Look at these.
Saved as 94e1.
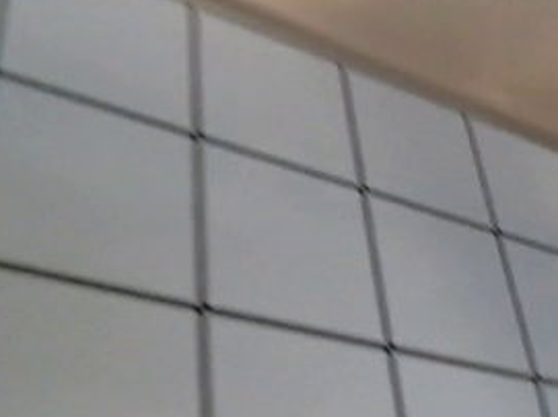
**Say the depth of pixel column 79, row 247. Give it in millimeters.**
336 mm.

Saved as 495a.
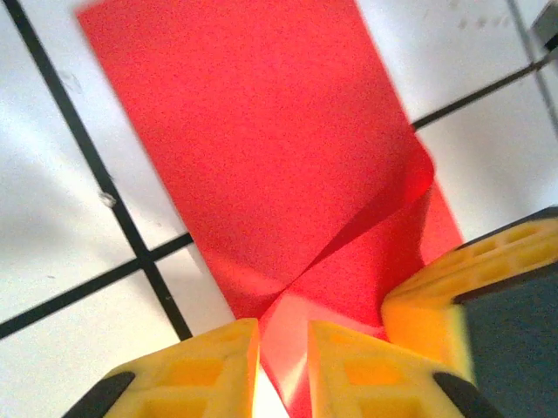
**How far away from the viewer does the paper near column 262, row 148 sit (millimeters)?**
118 mm.

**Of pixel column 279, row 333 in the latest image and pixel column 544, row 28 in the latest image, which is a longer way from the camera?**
Pixel column 544, row 28 in the latest image.

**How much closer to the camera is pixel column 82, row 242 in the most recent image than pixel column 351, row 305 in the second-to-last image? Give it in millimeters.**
297 mm.

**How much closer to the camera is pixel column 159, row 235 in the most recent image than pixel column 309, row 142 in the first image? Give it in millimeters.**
348 mm.

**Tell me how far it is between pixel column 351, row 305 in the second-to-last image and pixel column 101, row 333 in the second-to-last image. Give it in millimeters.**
130 mm.

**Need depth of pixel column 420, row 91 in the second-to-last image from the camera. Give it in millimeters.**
549 mm.

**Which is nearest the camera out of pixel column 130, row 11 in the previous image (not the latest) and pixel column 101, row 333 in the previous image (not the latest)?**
Pixel column 101, row 333 in the previous image (not the latest).

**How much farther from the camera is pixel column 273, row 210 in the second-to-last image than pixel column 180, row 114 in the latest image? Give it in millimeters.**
298 mm.

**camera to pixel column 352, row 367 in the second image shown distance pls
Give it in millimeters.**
70 mm.

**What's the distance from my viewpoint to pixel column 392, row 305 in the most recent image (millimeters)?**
120 mm.

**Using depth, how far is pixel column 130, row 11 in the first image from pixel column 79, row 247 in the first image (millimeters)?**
159 mm.

